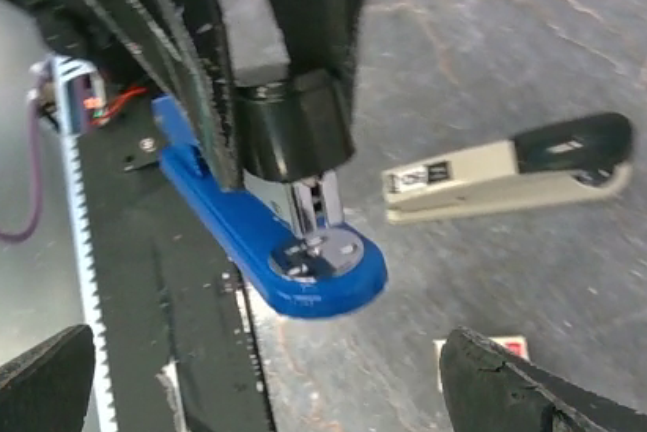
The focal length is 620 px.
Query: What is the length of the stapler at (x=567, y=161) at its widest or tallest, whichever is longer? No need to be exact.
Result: 14 cm.
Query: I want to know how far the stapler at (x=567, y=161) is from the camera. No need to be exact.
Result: 35 cm.
